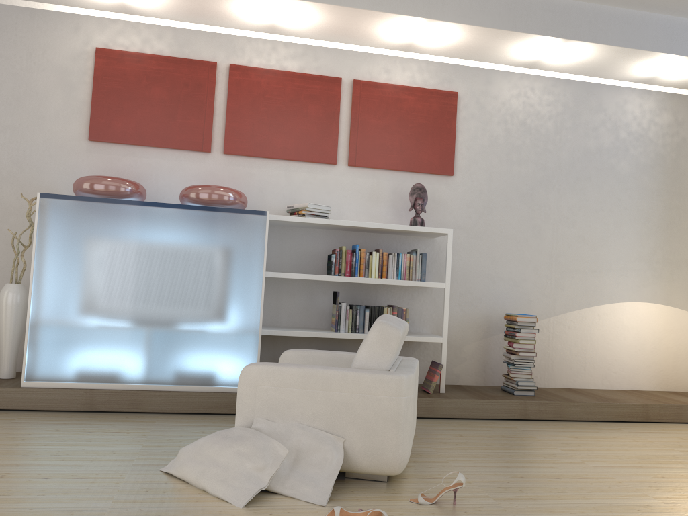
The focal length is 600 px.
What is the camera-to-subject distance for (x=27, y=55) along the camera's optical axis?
16.3 feet

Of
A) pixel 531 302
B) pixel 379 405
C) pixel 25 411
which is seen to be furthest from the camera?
pixel 531 302

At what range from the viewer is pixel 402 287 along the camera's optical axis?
5475 mm

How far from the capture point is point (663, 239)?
6.00 meters

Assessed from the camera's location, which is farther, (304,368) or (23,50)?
(23,50)

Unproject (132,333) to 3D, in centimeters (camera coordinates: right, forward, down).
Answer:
(-155, 438, 56)

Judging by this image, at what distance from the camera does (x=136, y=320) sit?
439cm

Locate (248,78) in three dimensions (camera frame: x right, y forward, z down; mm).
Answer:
(-844, 5253, -1584)

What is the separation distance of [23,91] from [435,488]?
4.46m

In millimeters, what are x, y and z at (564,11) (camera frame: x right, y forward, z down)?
(1882, 5097, -2107)

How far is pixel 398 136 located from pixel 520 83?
1.36 meters

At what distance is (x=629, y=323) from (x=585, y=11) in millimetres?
2970

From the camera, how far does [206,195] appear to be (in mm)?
4593

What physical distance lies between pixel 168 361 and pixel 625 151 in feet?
15.6

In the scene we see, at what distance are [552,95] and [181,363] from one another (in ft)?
14.0

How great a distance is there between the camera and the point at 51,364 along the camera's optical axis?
4.28 meters

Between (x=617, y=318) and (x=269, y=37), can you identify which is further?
(x=617, y=318)

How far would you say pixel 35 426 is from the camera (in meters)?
3.82

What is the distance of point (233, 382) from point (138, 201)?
1525 millimetres

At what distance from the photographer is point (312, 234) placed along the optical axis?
17.5 feet

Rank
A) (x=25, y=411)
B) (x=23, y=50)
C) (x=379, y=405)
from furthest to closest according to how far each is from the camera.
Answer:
1. (x=23, y=50)
2. (x=25, y=411)
3. (x=379, y=405)

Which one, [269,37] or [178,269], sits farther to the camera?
[269,37]

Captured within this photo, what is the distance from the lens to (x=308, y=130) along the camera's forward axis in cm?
533
